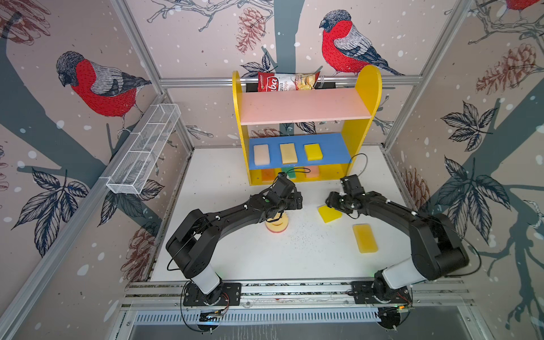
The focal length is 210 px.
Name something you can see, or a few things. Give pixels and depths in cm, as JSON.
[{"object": "yellow rectangular sponge", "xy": [365, 239], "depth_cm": 87.1}, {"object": "small yellow square sponge", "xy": [313, 151], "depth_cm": 99.5}, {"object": "pale yellow sponge", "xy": [289, 155], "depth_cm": 98.0}, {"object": "white wire mesh basket", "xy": [134, 171], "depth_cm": 72.5}, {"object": "red cassava chips bag", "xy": [267, 81], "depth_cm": 87.9}]
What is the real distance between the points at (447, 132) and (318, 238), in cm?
66.8
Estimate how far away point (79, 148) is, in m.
0.60
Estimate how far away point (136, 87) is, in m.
0.84
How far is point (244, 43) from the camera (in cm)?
85.3
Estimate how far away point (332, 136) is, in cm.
120.6
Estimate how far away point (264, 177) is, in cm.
107.3
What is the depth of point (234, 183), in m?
1.07
